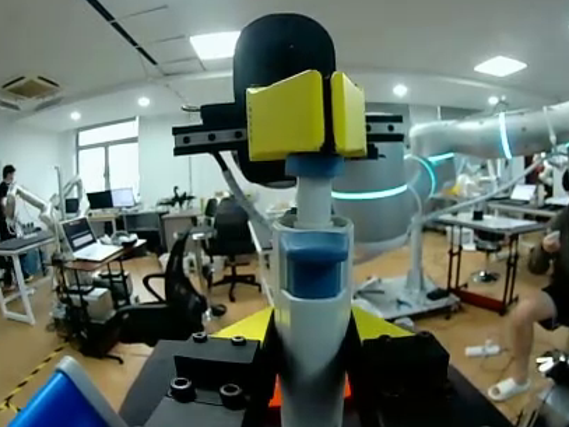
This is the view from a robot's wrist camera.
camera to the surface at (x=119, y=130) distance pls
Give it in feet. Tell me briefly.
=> I'd estimate 16.8 ft.
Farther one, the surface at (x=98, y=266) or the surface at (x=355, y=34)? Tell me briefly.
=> The surface at (x=355, y=34) is deeper.
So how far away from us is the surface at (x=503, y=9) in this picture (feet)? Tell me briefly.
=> The depth is 5.4 ft.
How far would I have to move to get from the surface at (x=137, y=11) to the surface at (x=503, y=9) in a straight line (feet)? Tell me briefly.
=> It's about 10.6 ft.
